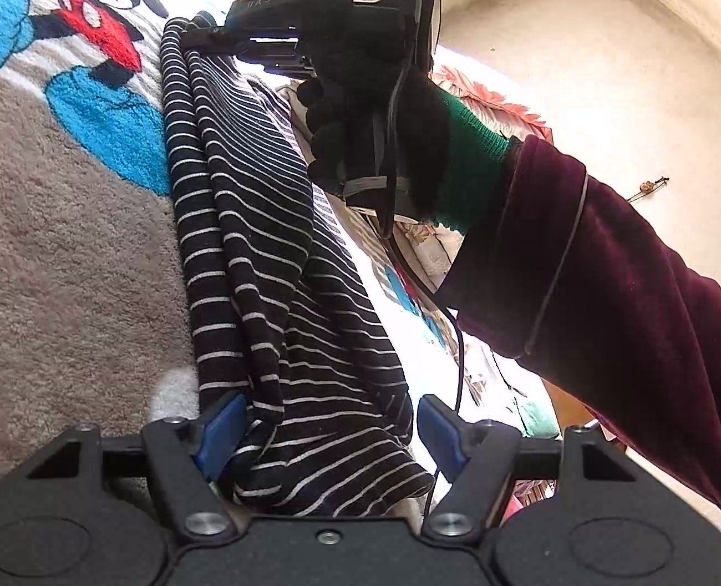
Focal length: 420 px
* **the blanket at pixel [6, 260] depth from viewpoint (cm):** 8.9
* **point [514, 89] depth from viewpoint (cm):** 111.7
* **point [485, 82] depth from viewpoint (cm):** 106.8
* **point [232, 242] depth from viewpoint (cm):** 18.1
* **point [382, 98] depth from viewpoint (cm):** 22.2
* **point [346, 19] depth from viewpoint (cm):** 21.0
